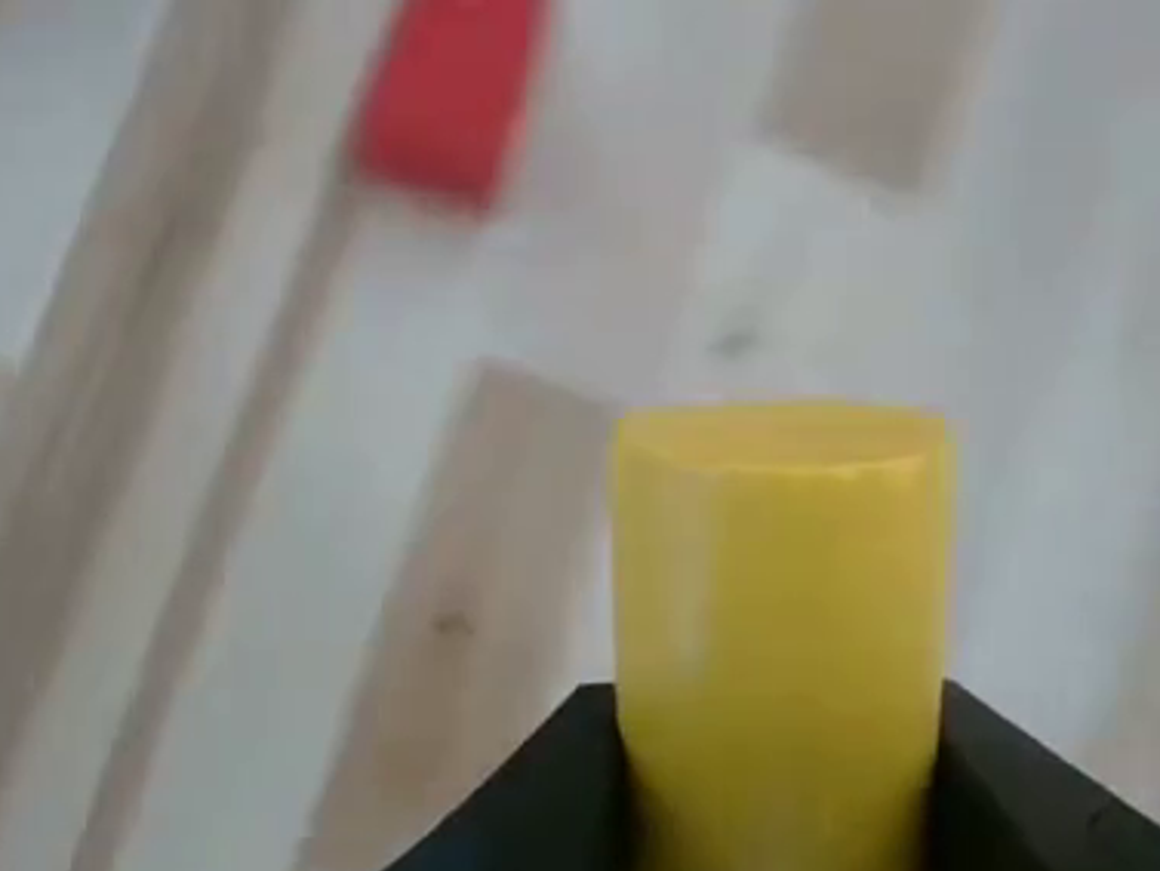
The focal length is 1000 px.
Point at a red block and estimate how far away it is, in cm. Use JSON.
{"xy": [450, 81], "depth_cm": 20.8}
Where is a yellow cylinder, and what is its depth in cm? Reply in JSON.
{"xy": [780, 497], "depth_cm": 7.5}
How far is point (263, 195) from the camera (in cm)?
21.5
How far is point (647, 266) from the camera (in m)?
0.230
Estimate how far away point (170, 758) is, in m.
0.209
